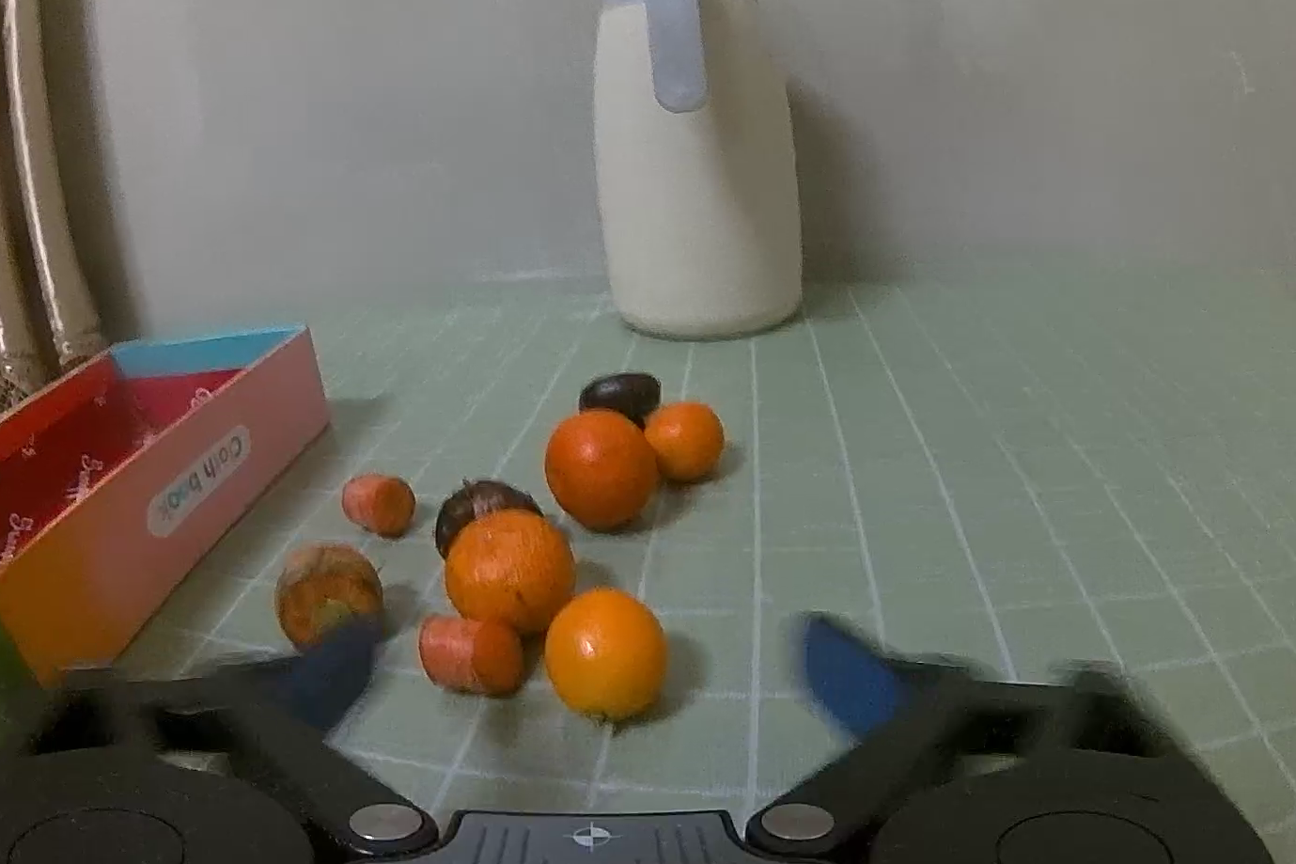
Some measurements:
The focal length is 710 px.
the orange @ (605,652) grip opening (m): 0.031
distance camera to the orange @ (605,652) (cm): 16.4
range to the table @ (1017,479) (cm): 24.4
